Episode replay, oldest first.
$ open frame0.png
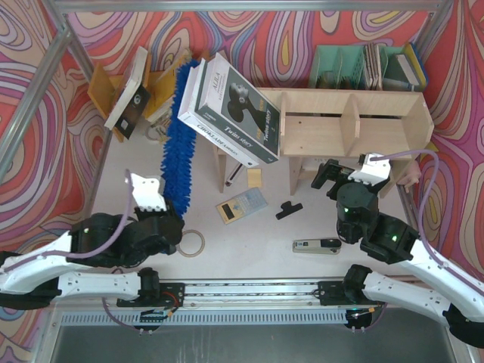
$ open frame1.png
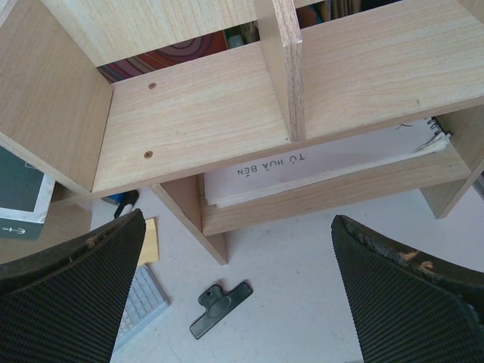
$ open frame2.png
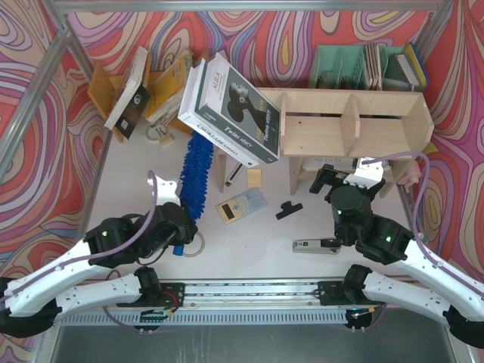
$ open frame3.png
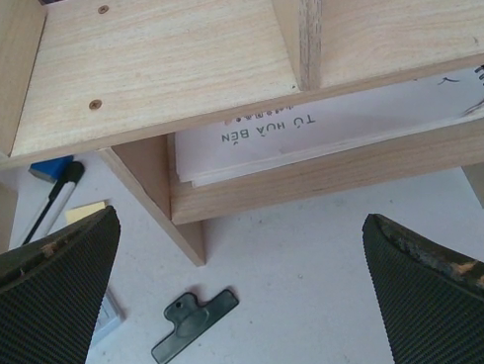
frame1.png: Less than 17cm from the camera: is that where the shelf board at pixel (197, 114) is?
No.
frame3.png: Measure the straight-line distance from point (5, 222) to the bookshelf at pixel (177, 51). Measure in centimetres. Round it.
38cm.
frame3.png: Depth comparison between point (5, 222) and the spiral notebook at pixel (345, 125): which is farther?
Point (5, 222).
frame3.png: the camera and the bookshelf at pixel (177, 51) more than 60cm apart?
No.
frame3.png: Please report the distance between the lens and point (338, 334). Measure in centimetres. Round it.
39cm.
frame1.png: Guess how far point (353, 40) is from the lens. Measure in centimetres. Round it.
29cm.
